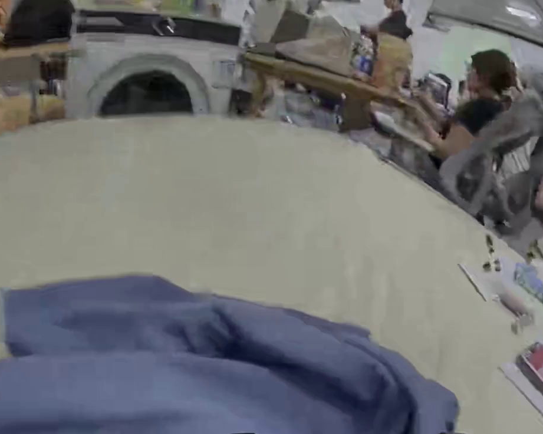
(1) How much more distant from the viewpoint is the surface at x=470, y=156 than the surface at x=323, y=171?
Solution: 16.6 inches.
(2) Depth reading at the surface at x=509, y=179?
Solution: 59.3 inches.
(3) Check which of the surface at x=186, y=245 and the surface at x=344, y=179 is farther from the camera.
Solution: The surface at x=344, y=179.
(4) How far away does the surface at x=381, y=336 sit from the point where this was shot?
Solution: 12.2 inches.
(5) I'd like the distance from the camera to the surface at x=383, y=57.
Solution: 55.2 inches.
(6) What's the spatial distance between the surface at x=383, y=57 and the surface at x=186, y=245?
Solution: 55.7 inches.
(7) Could you work out the distance between the surface at x=509, y=179 and the surface at x=323, y=171?
Solution: 55.3 inches.
